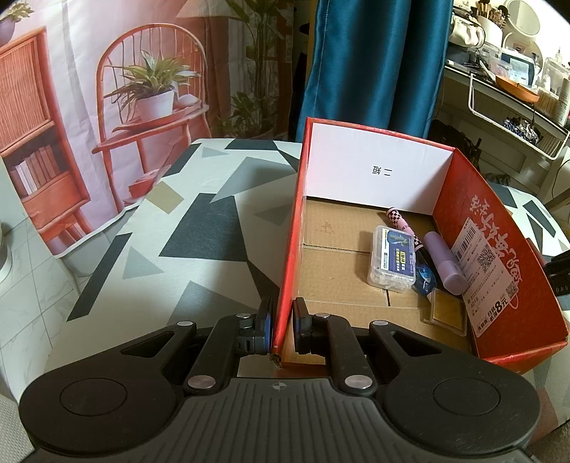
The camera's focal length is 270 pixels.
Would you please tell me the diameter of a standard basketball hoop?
About 45 cm (18 inches).
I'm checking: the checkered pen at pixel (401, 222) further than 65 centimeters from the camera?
Nope.
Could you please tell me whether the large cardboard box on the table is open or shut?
It is open.
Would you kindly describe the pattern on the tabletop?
The tabletop has a geometric pattern of angular shapes in dark grey, lighter grey and beige on a pale background.
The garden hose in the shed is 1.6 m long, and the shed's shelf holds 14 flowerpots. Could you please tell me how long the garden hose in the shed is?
It is 1.6 m long.
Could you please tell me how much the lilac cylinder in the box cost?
Sorry, the photo can't tell me that.
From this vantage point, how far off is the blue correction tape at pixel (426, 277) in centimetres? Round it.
25 centimeters.
